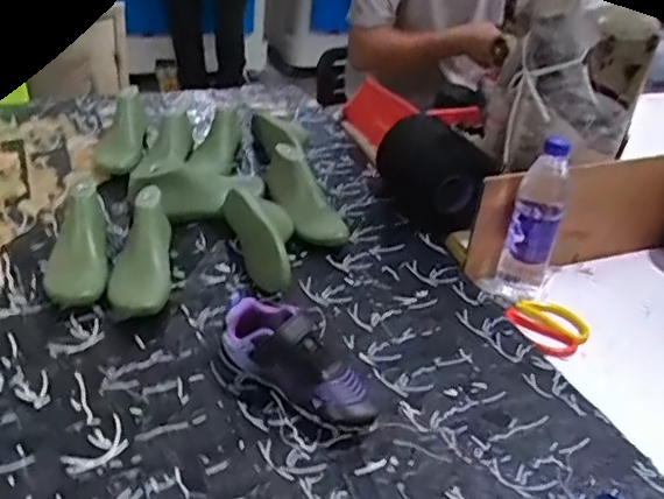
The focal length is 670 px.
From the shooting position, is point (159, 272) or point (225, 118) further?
point (225, 118)

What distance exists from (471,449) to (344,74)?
162.6cm

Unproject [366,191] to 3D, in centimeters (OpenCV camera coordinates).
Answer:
(5.8, -9.8, 113.1)

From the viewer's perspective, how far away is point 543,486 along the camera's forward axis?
64.8 centimetres

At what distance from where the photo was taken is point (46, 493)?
1.927 feet

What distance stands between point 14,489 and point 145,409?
13.6 cm

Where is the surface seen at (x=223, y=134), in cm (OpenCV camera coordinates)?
(-18.3, -19.2, 111.7)

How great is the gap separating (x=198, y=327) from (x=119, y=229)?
0.830 ft

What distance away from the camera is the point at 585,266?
3.453ft

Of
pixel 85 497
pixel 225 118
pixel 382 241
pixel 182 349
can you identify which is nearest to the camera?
pixel 85 497

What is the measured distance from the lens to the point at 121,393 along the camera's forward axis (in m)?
0.694

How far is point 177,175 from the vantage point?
94.8 centimetres

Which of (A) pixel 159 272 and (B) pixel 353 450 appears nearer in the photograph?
(B) pixel 353 450

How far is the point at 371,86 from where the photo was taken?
4.544 feet

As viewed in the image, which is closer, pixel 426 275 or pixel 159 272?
pixel 159 272

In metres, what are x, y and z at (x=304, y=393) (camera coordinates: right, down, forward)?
(-0.028, 0.147, 0.679)

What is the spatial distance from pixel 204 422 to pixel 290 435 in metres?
0.088

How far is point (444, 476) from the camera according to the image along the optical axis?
648mm

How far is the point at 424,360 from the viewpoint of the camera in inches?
31.11

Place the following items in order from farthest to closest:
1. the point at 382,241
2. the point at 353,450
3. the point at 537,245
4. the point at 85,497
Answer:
the point at 382,241
the point at 537,245
the point at 353,450
the point at 85,497

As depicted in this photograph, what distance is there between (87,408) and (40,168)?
1.841 feet

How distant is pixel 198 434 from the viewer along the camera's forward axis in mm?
661

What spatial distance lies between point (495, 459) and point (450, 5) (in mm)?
1720
